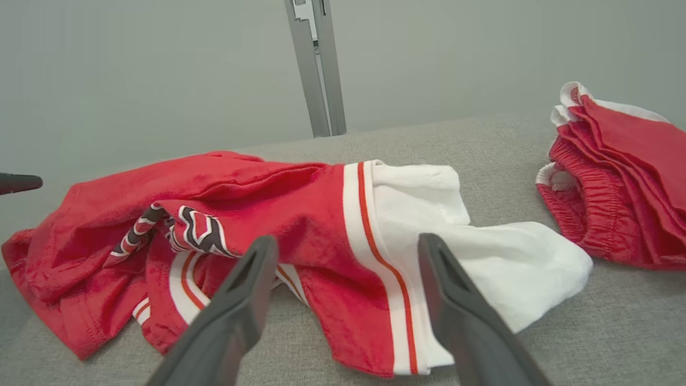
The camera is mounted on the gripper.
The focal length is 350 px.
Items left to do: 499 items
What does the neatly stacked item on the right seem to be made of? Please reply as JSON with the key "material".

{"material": "fabric"}

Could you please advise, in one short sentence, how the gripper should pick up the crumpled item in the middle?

Pinch a single edge or corner gently and lift slowly so the fabric can unfold without snagging.

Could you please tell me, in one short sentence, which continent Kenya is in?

Kenya is in Africa.

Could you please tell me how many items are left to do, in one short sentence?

There are 499 items left to do.

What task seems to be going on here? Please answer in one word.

Folding

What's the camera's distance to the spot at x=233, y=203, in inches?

9.3 inches

